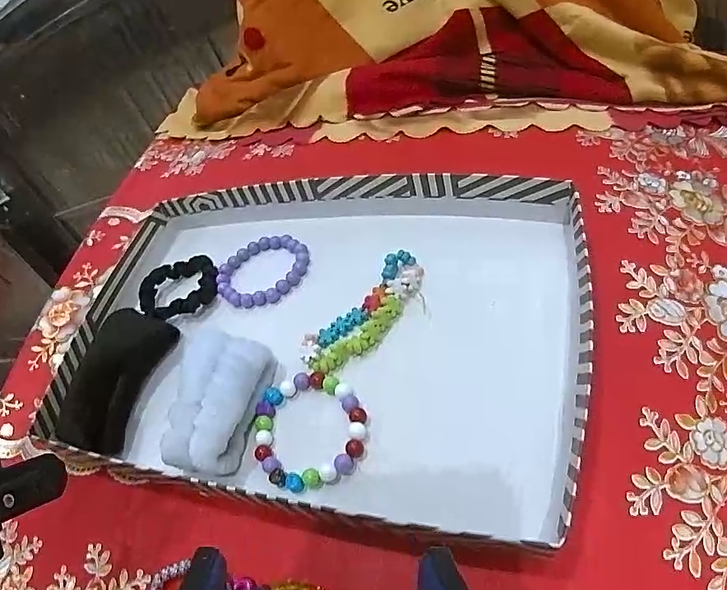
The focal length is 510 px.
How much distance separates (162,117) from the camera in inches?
34.60

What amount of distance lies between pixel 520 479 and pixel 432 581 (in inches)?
5.62

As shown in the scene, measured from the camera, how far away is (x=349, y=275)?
1.118ft

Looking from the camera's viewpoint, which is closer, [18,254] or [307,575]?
[307,575]

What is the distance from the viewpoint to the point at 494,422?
247 millimetres

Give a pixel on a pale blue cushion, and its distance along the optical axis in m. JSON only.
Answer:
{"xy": [215, 400], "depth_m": 0.255}

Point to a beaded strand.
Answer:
(363, 326)

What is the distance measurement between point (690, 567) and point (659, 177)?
29.3 centimetres

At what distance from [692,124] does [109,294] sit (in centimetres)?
53.3

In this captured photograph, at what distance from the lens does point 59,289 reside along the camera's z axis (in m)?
0.423

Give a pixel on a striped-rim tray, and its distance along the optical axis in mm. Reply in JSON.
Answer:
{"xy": [576, 375], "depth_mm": 235}

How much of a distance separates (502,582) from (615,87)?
44.7 centimetres

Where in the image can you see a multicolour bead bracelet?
(313, 429)

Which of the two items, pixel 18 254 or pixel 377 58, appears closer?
pixel 377 58

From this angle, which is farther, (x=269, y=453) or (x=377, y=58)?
(x=377, y=58)

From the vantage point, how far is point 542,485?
219mm

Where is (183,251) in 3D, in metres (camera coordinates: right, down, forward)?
(-0.149, -0.042, 0.412)

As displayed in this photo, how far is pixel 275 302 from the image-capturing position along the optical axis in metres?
0.341

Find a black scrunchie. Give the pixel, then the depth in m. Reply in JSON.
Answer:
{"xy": [178, 285], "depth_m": 0.385}

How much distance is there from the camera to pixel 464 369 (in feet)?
0.893

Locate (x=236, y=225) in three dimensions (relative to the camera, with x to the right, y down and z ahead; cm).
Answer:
(-10.3, -6.1, 41.4)

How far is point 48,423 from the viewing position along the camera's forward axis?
11.62 inches

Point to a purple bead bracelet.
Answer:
[267,270]
